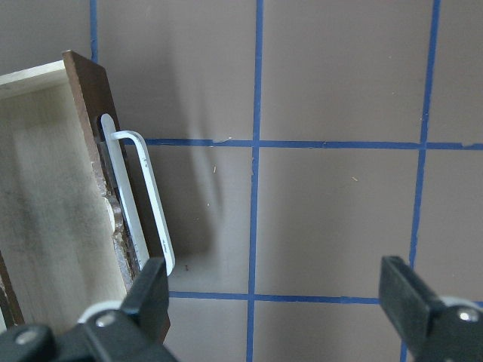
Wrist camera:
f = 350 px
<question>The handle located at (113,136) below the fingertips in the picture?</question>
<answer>no</answer>
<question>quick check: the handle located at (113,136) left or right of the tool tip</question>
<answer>left</answer>
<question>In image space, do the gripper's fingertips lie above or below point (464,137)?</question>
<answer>below</answer>
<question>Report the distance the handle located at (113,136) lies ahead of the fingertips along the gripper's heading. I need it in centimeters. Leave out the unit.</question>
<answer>21.0</answer>
